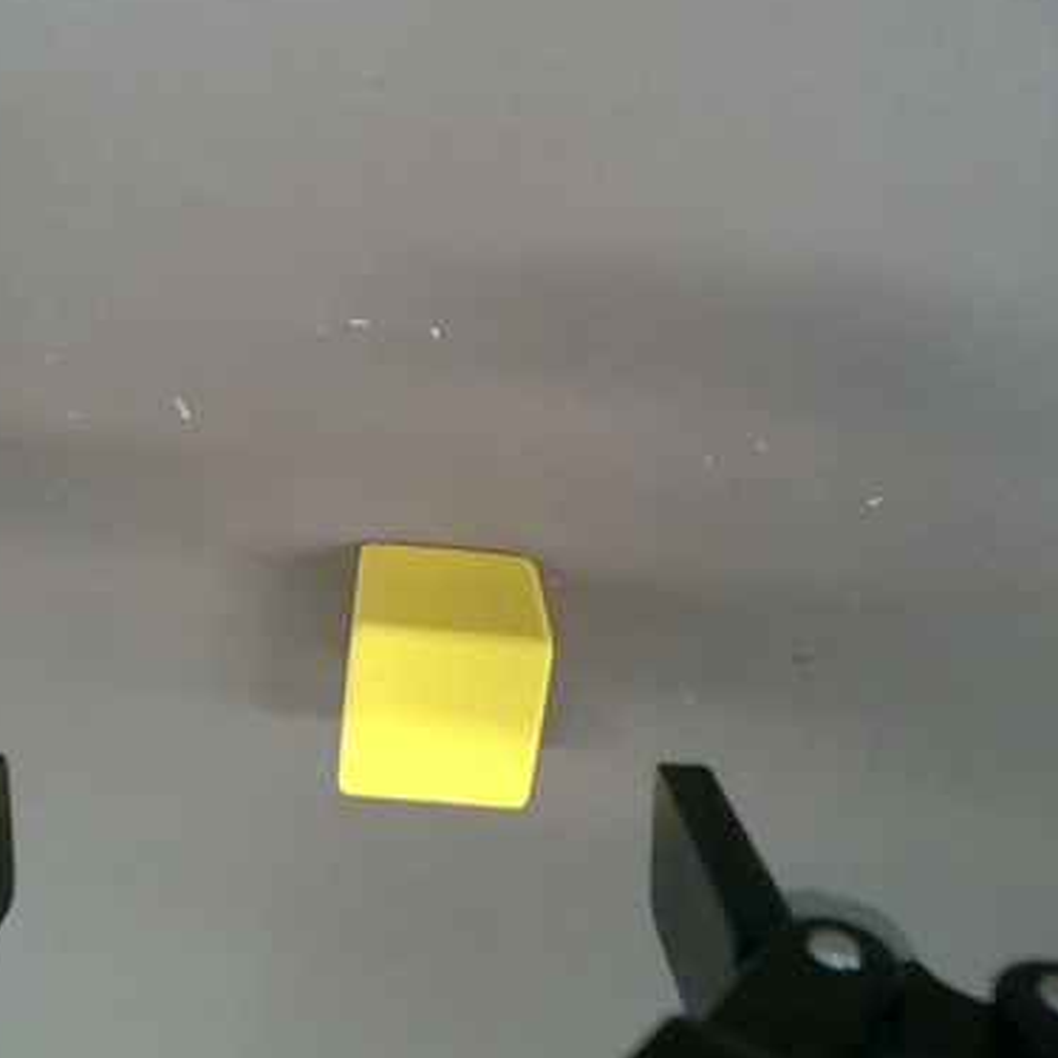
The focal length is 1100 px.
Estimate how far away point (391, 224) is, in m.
0.282
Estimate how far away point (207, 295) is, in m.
0.289
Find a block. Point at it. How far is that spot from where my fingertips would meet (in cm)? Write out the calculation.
Where the fingertips would meet: pixel (342, 790), depth ≈ 16.4 cm
Block: pixel (451, 674), depth ≈ 26.8 cm
Forward = object depth - fingertip depth = 26.8 - 16.4 = 10.4 cm
Right of the fingertips ≈ 2.0 cm
Down from the fingertips ≈ 0.9 cm
Straight-line distance = √(forward² + right² + down²) = √(10.4² + 2.0² + 0.9²) = 10.6 cm
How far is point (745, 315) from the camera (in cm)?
28.8
